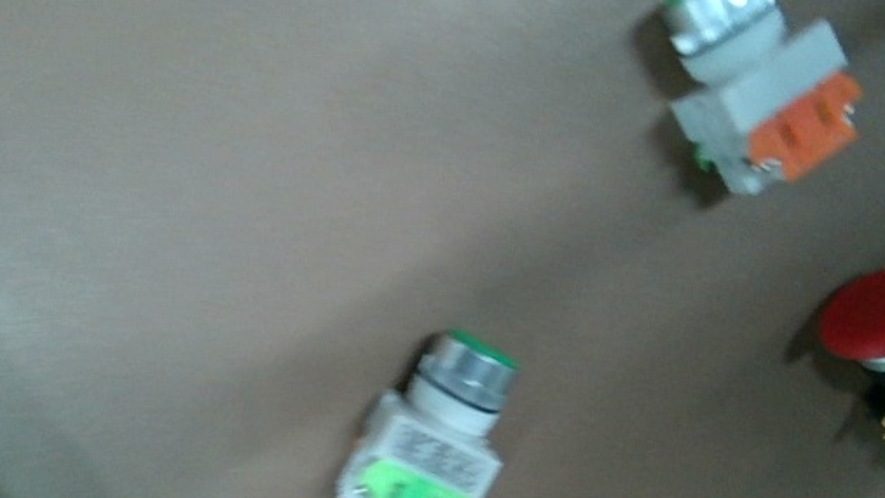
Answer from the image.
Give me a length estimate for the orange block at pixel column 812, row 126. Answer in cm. Probably 3.4 centimetres.
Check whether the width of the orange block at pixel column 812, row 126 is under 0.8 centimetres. no
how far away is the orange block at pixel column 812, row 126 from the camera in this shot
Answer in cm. Close to 19.2 centimetres.
